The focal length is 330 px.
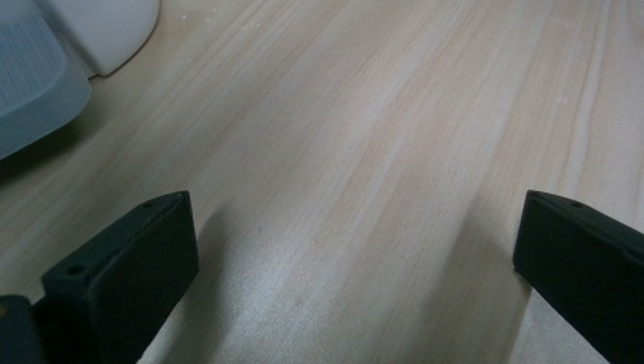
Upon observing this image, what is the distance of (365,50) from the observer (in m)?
0.137

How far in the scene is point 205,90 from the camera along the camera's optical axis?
12.7 cm

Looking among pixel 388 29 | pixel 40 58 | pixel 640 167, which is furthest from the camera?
pixel 388 29

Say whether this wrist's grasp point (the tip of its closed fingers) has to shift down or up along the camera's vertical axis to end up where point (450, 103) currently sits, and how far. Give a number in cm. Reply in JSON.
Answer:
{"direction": "up", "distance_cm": 3.7}

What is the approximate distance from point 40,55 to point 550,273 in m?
0.140

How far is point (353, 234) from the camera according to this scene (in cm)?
10.2

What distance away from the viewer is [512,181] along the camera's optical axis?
0.109 metres

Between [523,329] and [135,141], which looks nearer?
[523,329]

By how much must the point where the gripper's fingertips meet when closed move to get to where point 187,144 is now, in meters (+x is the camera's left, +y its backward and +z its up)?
(0.057, -0.002, 0.021)

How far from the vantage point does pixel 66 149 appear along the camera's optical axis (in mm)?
114

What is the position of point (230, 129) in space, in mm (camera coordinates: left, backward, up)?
(33, -119, 19)

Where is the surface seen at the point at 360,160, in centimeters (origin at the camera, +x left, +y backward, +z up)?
(-1.3, -11.3, 0.8)

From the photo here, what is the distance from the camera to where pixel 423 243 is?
0.100 meters

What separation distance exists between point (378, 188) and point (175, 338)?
73mm

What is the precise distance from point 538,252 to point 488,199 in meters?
0.033

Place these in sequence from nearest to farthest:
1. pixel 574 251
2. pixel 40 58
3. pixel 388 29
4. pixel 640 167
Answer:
1. pixel 574 251
2. pixel 40 58
3. pixel 640 167
4. pixel 388 29

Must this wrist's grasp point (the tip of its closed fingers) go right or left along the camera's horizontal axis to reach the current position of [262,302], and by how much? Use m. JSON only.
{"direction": "left", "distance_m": 0.026}

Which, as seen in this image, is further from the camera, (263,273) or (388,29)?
(388,29)

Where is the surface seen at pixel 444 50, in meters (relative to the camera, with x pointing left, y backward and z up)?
(-0.051, -0.137, 0.055)

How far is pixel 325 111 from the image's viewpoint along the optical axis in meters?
0.123

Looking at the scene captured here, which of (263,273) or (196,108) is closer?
(263,273)

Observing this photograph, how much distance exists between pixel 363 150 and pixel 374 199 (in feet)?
0.061

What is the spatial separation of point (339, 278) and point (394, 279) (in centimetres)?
1.6

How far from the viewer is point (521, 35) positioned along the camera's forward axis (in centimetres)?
14.2

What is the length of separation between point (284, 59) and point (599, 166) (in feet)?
0.397

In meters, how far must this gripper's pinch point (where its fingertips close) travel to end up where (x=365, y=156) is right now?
0.017

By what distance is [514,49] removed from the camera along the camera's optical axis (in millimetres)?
138
